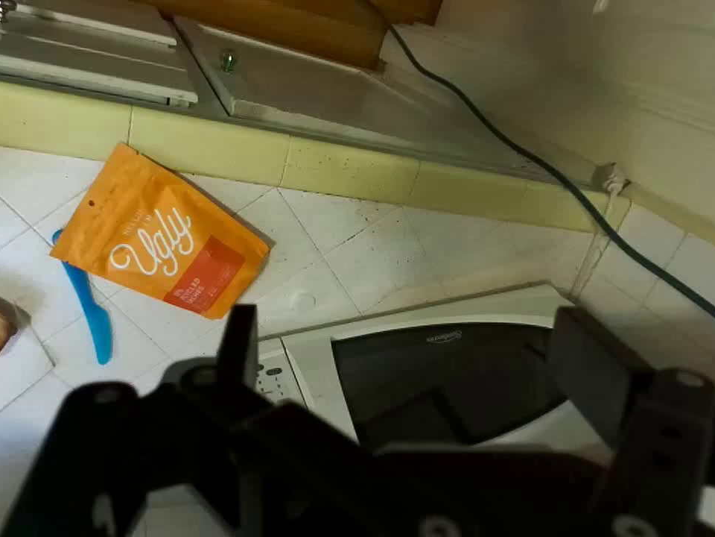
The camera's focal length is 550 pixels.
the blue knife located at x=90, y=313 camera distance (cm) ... 59
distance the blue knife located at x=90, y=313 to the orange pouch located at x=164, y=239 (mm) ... 145
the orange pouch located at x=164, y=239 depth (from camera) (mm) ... 520
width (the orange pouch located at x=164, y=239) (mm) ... 119
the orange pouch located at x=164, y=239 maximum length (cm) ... 19
